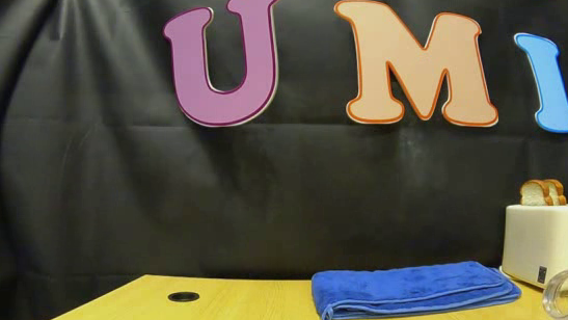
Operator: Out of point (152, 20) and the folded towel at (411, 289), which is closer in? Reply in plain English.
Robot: The folded towel at (411, 289), it seems.
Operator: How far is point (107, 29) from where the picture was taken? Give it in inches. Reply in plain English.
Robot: About 26.1 inches.
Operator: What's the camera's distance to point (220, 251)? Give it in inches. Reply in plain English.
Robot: 25.6 inches or so.
